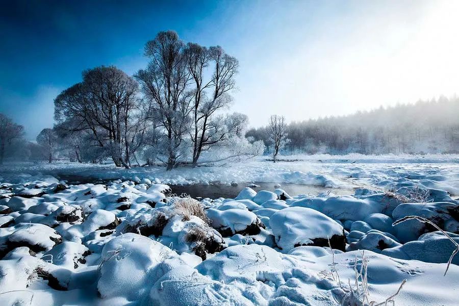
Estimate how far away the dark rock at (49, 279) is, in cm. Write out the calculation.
Edges: (37, 268), (64, 290)
Actual span ≈ 38.2 cm
Span in pixels = √((64 - 37)² + (290 - 268)²) = 35 px
Focal length ≈ 190 px
Depth = focal length × actual span / span in pixels = 190 × 38.2 / 35 = 207.4 cm
